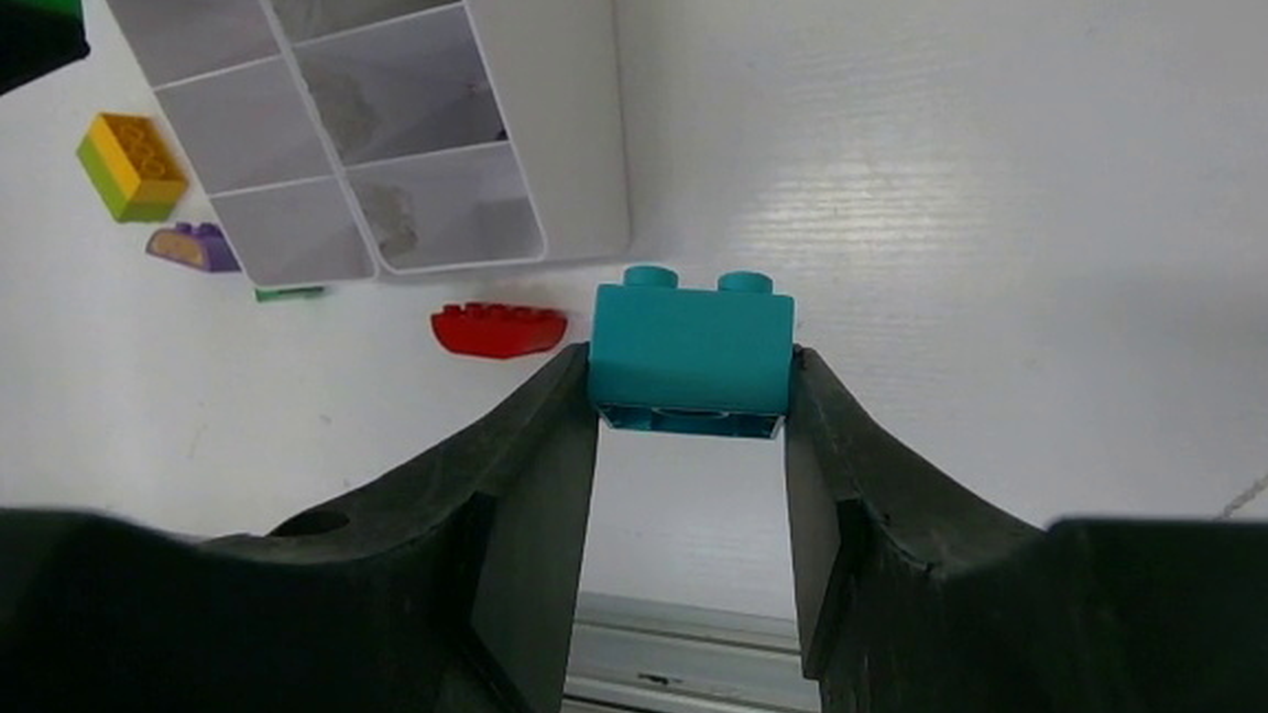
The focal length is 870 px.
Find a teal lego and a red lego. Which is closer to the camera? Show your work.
Teal lego: pixel (687, 362), depth ≈ 13.4 cm
Red lego: pixel (476, 328), depth ≈ 42.6 cm
Compare the depths: 13.4 < 42.6
Closer to the camera: teal lego
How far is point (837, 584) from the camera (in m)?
0.078
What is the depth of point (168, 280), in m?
0.579
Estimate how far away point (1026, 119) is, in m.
0.344
